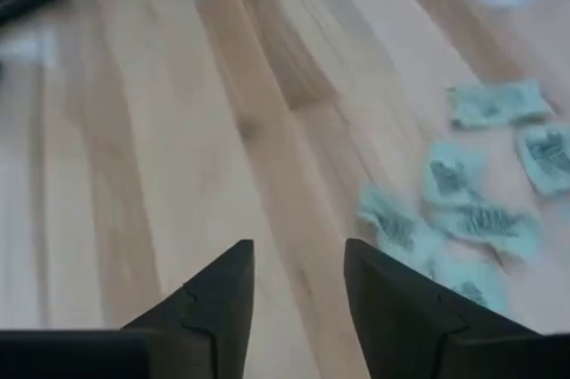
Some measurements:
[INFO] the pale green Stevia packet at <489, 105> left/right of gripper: Right.
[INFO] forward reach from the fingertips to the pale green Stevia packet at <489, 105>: 16.9cm.
